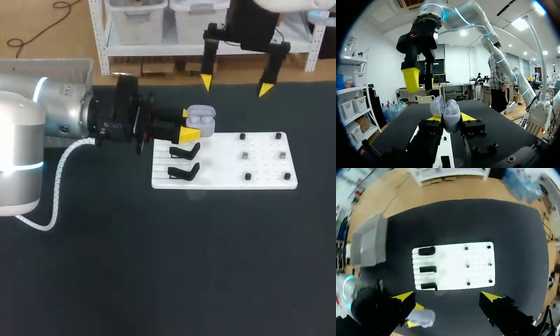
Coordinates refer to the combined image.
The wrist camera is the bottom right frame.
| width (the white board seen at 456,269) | 15.8 centimeters |
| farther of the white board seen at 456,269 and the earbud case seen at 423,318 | The white board |
